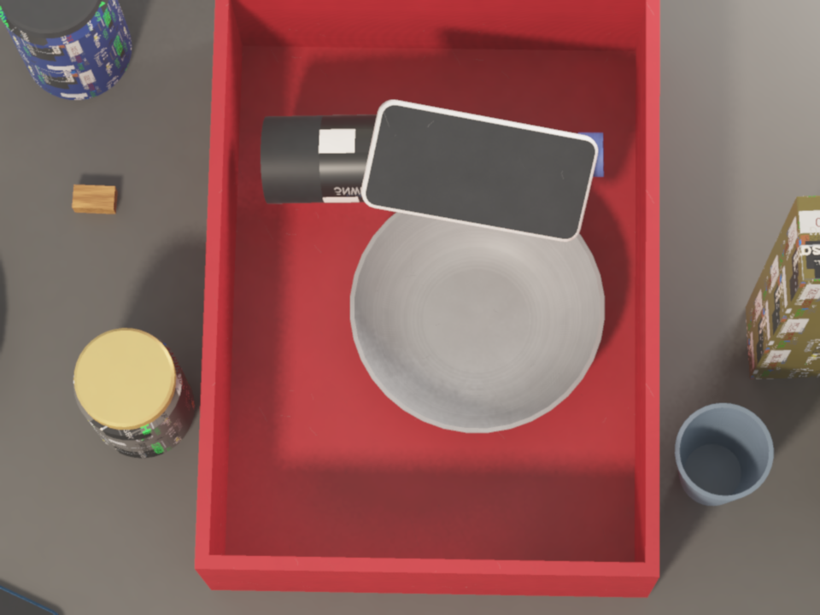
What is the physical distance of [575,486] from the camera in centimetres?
191.0

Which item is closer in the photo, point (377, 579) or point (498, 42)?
point (377, 579)

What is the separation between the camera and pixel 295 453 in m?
1.918

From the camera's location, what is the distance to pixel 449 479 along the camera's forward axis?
6.274 feet

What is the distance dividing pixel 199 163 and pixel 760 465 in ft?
1.490

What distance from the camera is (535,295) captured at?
1.934 m

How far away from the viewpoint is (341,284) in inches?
76.52

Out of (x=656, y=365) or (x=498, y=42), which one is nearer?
(x=656, y=365)

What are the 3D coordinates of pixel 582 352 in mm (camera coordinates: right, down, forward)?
(119, 31, 1897)

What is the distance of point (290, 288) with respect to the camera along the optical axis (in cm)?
194.4

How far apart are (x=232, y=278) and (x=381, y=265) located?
10.5 cm

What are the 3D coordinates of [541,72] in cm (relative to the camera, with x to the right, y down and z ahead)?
(9.4, -16.8, 197.4)

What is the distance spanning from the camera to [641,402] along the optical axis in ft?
6.047

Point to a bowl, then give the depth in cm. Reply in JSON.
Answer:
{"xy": [475, 320], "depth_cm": 193.2}

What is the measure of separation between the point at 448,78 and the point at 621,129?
0.129 m

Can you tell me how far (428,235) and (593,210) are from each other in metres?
0.120

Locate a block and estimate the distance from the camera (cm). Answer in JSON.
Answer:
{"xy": [94, 199], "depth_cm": 194.8}

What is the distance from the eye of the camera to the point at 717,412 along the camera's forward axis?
1840 millimetres
